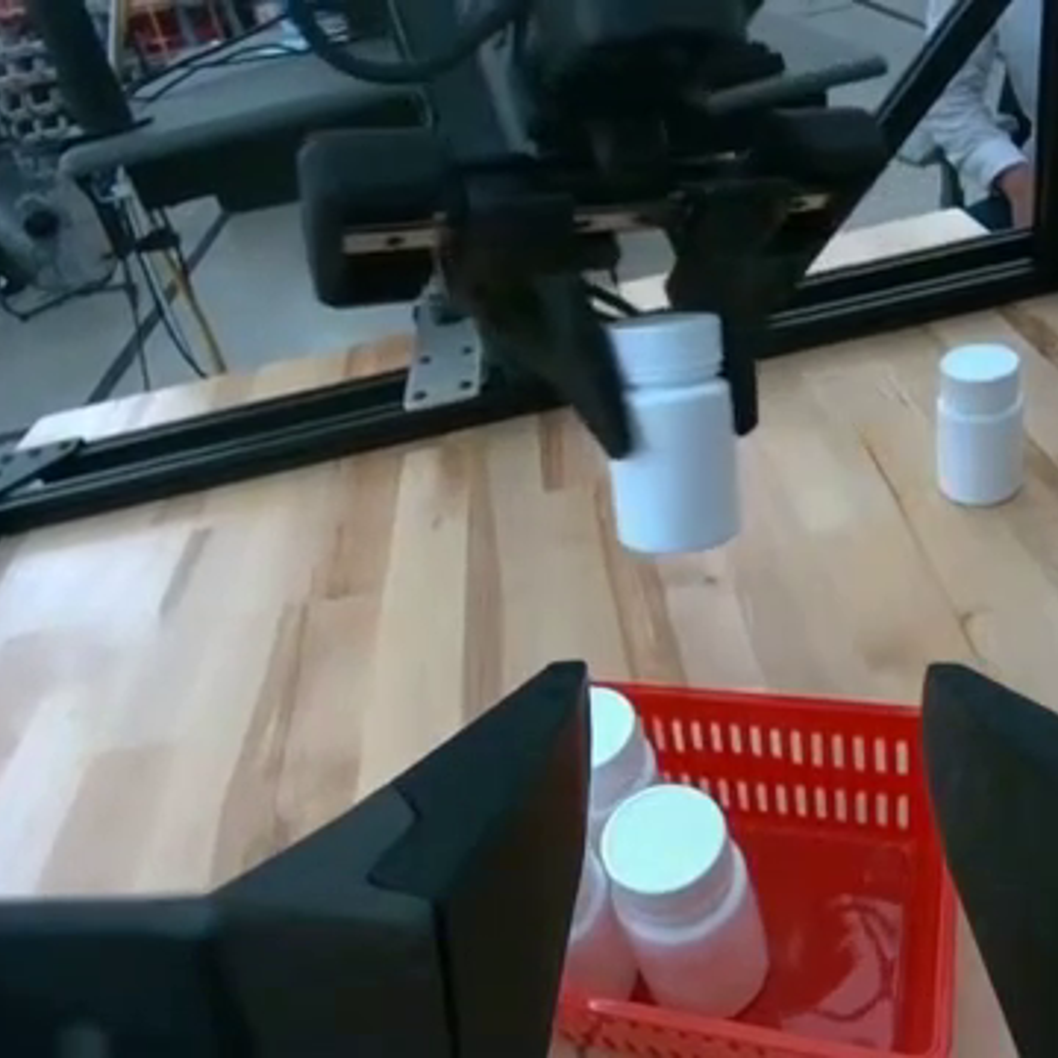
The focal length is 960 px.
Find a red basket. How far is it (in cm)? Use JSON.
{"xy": [812, 765], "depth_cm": 35.4}
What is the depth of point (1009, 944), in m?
0.085
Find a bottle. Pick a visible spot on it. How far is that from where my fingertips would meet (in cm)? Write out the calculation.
Where the fingertips would meet: at (761, 707), depth ≈ 11.0 cm
Bottle: at (686, 909), depth ≈ 27.3 cm
Forward = object depth - fingertip depth = 27.3 - 11.0 = 16.3 cm
Right of the fingertips ≈ -0.6 cm
Down from the fingertips ≈ 8.7 cm
Distance = sqrt(forward^2 + right^2 + down^2) = sqrt(16.3^2 + (-0.6)^2 + 8.7^2) = 18.5 cm
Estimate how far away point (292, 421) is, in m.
0.719
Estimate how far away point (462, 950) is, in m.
0.062
